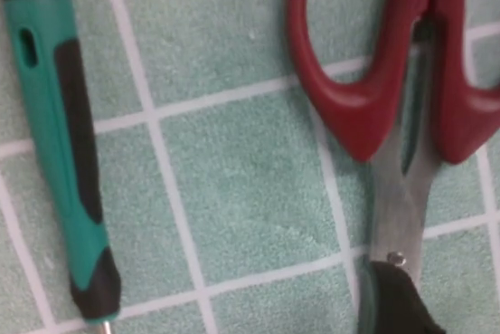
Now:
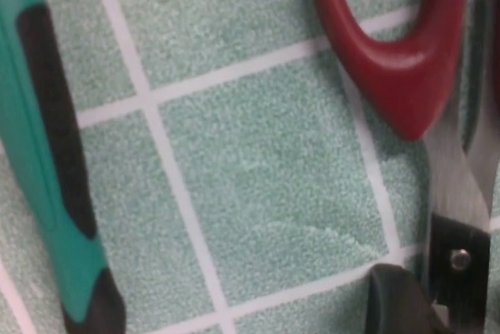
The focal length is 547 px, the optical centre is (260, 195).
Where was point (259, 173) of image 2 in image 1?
[238, 179]
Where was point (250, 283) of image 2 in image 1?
[224, 268]
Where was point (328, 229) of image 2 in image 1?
[291, 228]
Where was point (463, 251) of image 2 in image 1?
[400, 254]
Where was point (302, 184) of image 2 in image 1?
[272, 190]
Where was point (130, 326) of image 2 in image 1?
[124, 297]
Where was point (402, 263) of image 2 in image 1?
[350, 260]
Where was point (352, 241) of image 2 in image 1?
[310, 239]
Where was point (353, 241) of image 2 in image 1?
[311, 239]
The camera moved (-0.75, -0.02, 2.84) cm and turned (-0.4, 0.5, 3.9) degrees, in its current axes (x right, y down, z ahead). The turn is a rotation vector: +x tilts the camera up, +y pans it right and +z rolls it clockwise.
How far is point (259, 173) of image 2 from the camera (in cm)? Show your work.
In image 1: (238, 179)
Lens distortion: small
Corrected for the turn = (238, 179) rotated by (0.4, -0.5, -3.9) degrees = (232, 177)
Shift in x = 232 - 259 = -27 px
Pixels from centre = 232 - 260 = -28 px
Depth = (focal length * move right - pixels from centre * move ahead) / shift = (547 * (-0.75) - (-28) * 2.84) / (-27) = (-410.25 - (-79.52)) / (-27) = -330.73 / (-27) = 12.2 cm
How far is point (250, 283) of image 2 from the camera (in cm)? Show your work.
In image 1: (224, 268)
Lens distortion: small
Corrected for the turn = (224, 268) rotated by (0.4, -0.5, -3.9) degrees = (224, 267)
Shift in x = 224 - 250 = -26 px
Pixels from centre = 224 - 260 = -36 px
Depth = (focal length * move right - pixels from centre * move ahead) / shift = (547 * (-0.75) - (-36) * 2.84) / (-26) = (-410.25 - (-102.24)) / (-26) = -308.01 / (-26) = 11.8 cm
